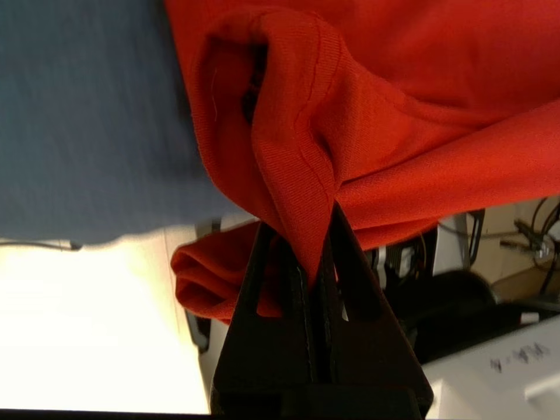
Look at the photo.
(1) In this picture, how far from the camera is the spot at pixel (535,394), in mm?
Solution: 326 mm
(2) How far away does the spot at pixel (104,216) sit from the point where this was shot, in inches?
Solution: 7.0 in
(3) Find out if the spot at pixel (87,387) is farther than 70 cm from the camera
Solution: yep
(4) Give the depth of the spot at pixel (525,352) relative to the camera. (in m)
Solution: 0.357 m
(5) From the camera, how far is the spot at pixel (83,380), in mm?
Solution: 851 mm
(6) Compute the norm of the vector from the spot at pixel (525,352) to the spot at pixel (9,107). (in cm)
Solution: 43.0 cm
